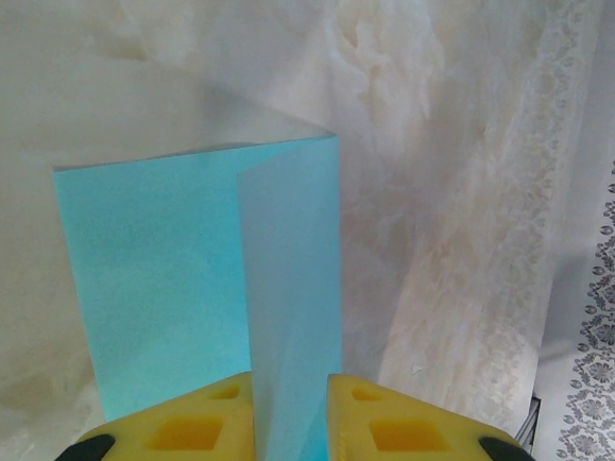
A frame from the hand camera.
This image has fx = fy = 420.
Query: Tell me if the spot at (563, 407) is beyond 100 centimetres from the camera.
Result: nope
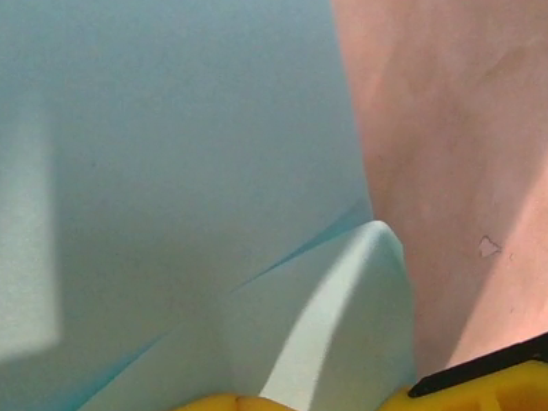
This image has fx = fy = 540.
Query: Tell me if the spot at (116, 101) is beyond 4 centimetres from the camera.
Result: yep
